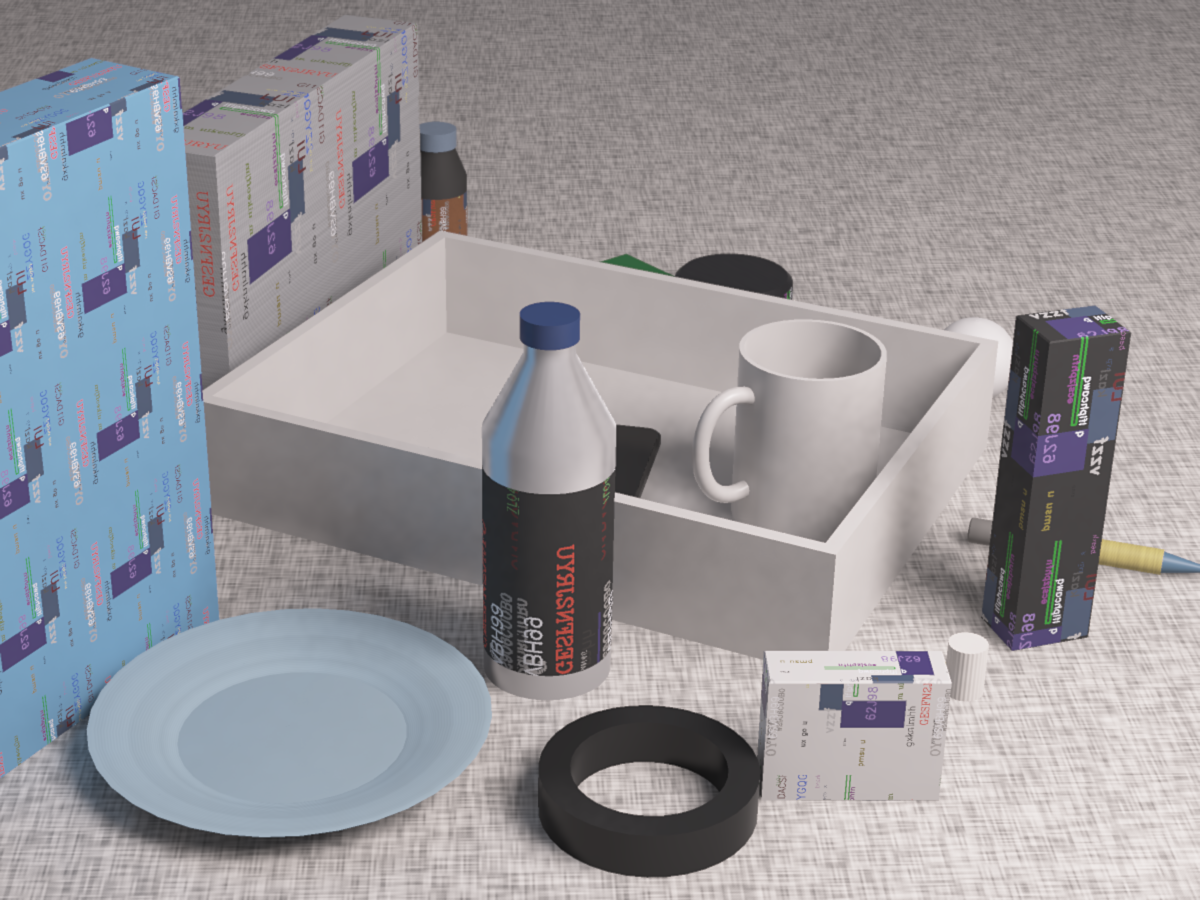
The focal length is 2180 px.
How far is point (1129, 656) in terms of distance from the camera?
3.895 ft

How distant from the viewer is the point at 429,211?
1.595m

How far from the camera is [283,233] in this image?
138.4cm

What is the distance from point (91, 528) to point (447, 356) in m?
0.460

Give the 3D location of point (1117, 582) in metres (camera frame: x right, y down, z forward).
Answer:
(0.298, 0.076, 1.257)

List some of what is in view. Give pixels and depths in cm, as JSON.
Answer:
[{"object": "cap", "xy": [967, 665], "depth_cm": 113.5}, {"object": "mug", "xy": [799, 426], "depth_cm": 124.6}]

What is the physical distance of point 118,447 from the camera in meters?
1.087

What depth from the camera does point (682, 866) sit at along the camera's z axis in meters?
1.011

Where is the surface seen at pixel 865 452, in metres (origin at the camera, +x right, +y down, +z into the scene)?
(0.154, 0.001, 1.268)

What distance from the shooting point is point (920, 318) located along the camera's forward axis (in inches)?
62.46

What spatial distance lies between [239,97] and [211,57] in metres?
0.767

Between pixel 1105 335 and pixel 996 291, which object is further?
pixel 996 291

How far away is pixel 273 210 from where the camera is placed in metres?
1.365

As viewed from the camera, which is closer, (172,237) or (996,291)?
(172,237)

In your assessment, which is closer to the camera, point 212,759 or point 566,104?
point 212,759

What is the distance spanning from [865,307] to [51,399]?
2.402 ft

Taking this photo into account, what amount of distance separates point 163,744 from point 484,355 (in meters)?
0.492

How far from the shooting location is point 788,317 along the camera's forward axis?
4.656 ft
